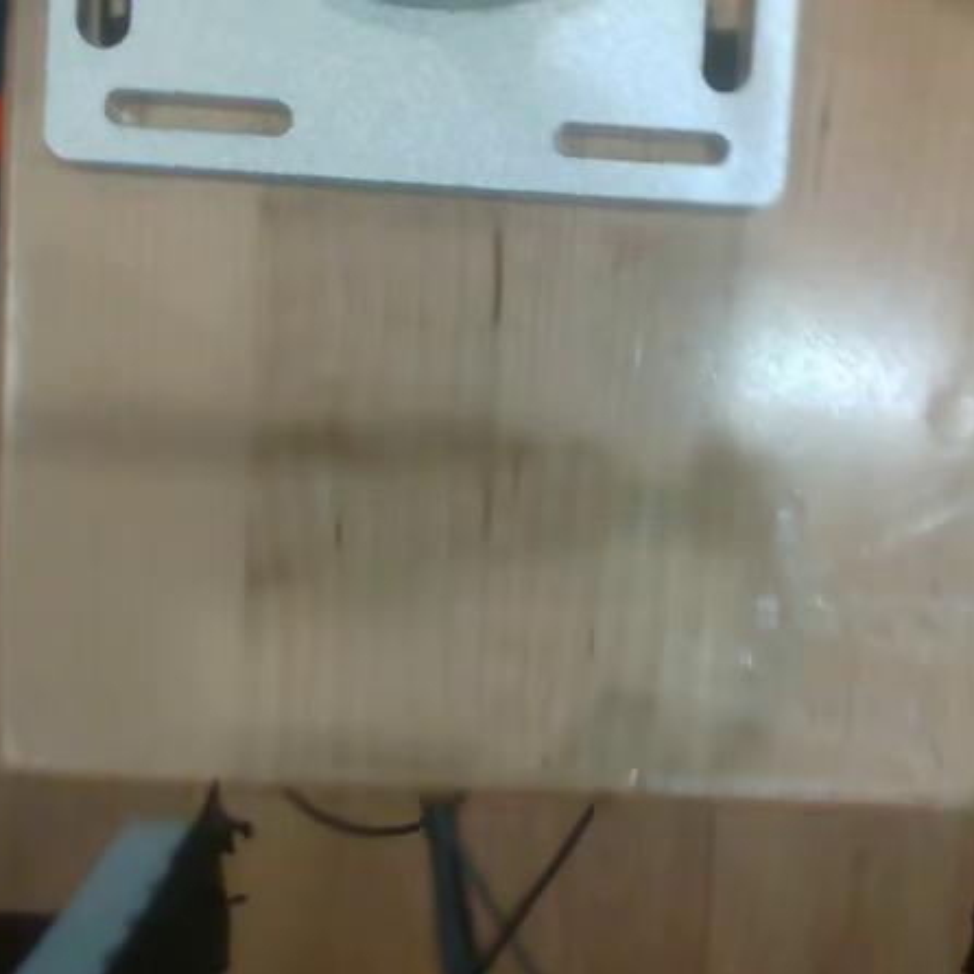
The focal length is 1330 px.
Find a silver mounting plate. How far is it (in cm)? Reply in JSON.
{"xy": [407, 92], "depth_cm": 23.9}
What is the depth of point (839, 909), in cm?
100.4
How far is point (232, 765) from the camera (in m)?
0.254
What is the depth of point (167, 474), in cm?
24.8
